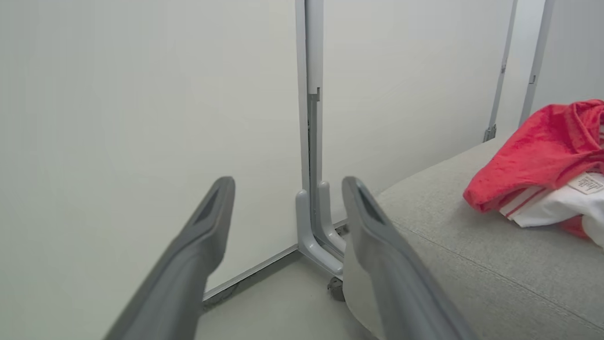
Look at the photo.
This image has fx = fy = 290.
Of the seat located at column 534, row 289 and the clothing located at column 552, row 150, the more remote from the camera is the clothing.
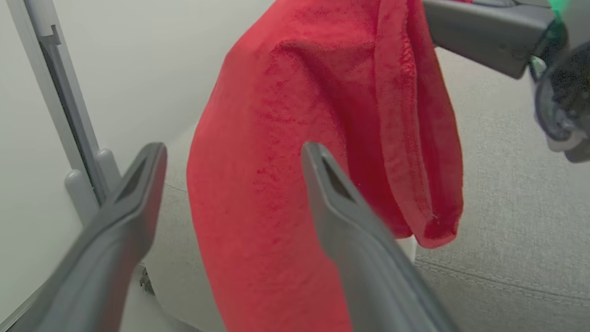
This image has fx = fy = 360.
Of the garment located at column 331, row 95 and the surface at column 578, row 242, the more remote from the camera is the surface at column 578, row 242.
